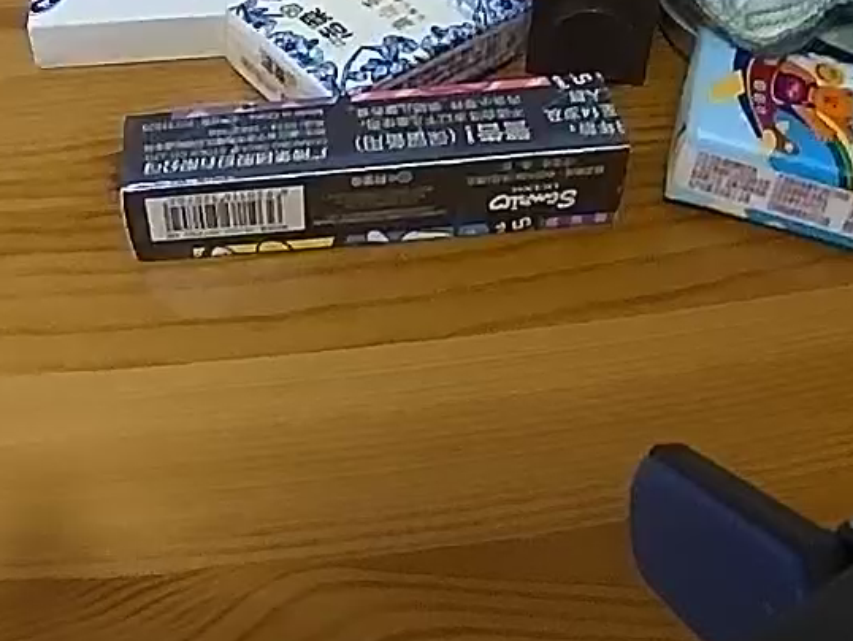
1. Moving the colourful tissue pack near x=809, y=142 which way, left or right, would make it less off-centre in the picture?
Left.
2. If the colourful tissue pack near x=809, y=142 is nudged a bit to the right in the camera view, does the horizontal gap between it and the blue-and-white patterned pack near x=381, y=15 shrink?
No.
